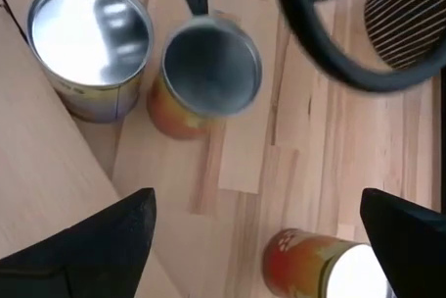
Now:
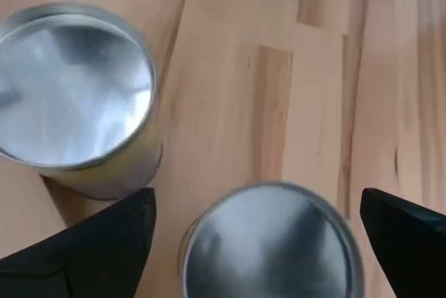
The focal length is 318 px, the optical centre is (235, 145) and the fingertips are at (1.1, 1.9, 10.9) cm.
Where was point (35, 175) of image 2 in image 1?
[52, 90]
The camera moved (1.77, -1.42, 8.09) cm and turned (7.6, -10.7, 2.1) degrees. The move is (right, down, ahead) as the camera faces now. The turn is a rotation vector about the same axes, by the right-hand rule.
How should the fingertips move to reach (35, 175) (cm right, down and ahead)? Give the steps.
Match in image 1: (52, 90)
Lens distortion: small
With the camera's turn undone = (52, 90) rotated by (-7.6, 10.7, -2.1) degrees = (125, 141)
Shift in x = 125 - 35 = 90 px
Pixels from centre = 125 - 235 = -110 px
Depth = (focal length * move right - pixels from centre * move ahead) / shift = (318 * 1.77 - (-110) * 8.09) / 90 = (562.86 - (-889.9)) / 90 = 1452.76 / 90 = 16.1 cm
Right of the camera = (x - centre x) * depth / focal length = (35 - 235) * 16.1 / 318 = -10.1 cm
Down from the camera = (y - centre y) * depth / focal length = (175 - 145) * 16.1 / 318 = 1.5 cm
From the fingertips = (right, down, depth) - fingertips = (-10.1, 1.5, 16.1) - (1.1, 1.9, 10.9) = (-11.2, -0.4, 5.2) cm
Would closing now pinch that exact spot? no
